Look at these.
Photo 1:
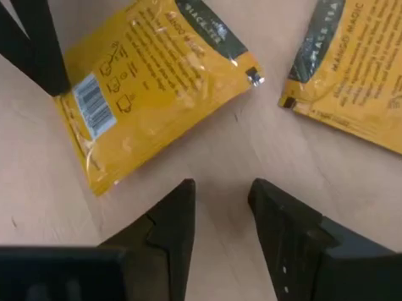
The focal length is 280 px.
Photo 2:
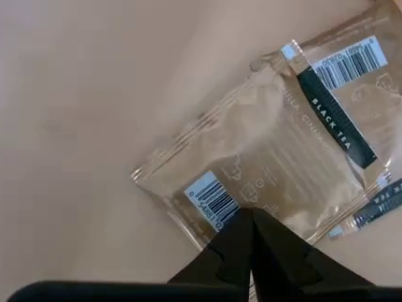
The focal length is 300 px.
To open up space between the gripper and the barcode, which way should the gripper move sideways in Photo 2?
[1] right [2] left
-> [2] left
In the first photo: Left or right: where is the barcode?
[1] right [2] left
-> [2] left
